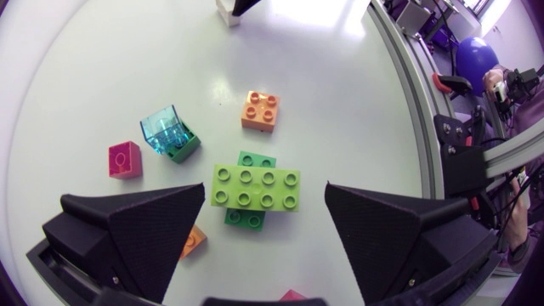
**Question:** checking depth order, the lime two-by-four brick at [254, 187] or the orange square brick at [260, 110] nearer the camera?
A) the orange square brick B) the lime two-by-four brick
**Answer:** B) the lime two-by-four brick

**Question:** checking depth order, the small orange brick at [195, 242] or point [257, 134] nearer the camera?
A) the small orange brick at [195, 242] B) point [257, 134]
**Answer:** A) the small orange brick at [195, 242]

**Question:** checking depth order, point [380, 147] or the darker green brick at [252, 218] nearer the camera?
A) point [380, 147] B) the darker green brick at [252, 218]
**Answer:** B) the darker green brick at [252, 218]

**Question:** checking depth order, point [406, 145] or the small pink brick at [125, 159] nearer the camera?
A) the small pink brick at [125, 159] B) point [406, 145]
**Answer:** A) the small pink brick at [125, 159]

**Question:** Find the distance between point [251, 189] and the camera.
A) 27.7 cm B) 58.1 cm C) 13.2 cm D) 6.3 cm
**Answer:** C) 13.2 cm

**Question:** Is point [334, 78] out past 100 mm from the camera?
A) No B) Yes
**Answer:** B) Yes

